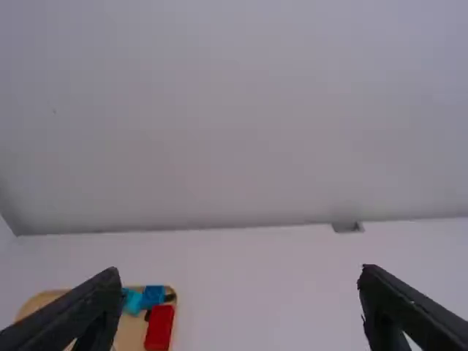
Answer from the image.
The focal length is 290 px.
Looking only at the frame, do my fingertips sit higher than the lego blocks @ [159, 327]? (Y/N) Y
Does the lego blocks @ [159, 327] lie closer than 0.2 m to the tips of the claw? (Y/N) N
